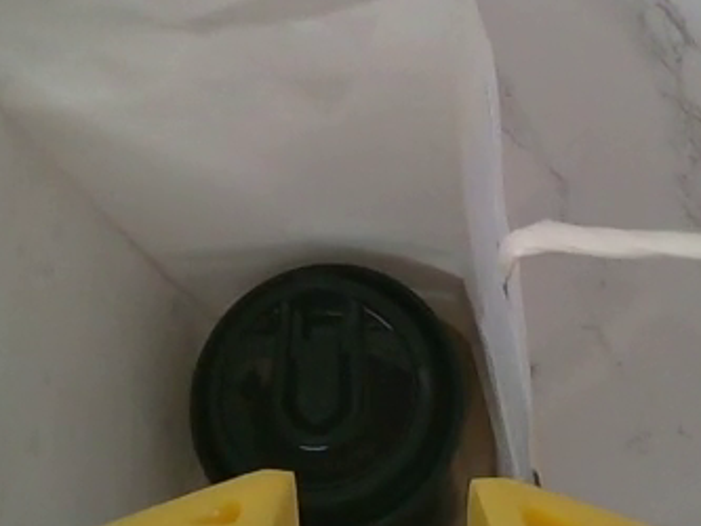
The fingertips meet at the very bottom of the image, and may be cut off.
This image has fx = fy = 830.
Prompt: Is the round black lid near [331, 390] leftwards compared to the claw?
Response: yes

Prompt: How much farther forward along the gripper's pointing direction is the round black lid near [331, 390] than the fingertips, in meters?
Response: 0.135m

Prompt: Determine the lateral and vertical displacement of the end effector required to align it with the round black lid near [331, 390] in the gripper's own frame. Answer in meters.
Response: left 0.016m / down 0.093m

